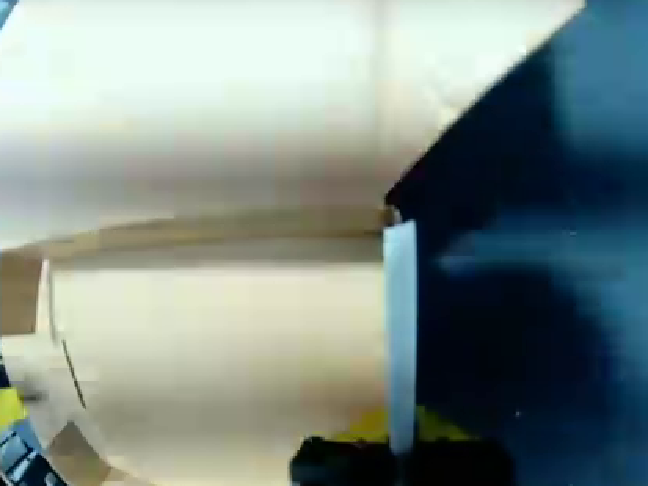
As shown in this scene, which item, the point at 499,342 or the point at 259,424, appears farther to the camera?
the point at 259,424

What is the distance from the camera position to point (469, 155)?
9.0cm

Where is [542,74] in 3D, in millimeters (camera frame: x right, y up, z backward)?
(67, 59, -81)

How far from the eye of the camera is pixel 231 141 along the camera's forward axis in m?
0.106

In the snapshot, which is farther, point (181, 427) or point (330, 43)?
point (181, 427)

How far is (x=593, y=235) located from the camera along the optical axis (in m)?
0.081

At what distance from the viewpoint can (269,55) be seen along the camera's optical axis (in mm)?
102

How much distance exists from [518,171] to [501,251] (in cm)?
2.6

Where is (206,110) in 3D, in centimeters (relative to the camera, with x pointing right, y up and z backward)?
(-4.5, 4.8, -10.9)

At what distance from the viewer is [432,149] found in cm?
9.3

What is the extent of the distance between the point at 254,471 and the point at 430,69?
17.2cm

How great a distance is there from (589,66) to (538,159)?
4.6 cm

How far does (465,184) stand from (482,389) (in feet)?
0.228

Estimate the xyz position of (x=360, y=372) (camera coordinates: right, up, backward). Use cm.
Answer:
(1.1, -4.2, -10.2)

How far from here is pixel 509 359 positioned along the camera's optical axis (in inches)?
3.59

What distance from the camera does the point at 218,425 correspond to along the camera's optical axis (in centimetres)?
12.1

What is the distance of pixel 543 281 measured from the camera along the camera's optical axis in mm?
87

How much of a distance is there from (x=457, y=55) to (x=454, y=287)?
0.076 metres

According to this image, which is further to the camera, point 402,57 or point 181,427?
point 181,427

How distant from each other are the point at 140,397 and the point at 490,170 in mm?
178

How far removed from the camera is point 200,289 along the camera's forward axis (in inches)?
4.50
